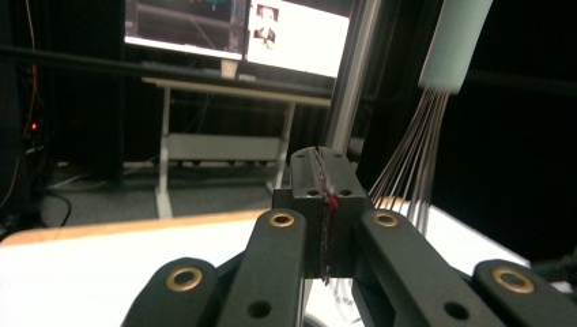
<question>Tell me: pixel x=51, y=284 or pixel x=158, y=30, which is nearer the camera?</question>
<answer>pixel x=51, y=284</answer>
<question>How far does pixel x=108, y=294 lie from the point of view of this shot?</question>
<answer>0.32 m</answer>
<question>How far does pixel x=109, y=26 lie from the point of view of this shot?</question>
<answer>1.28 m</answer>
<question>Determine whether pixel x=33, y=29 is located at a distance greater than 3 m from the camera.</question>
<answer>nope</answer>
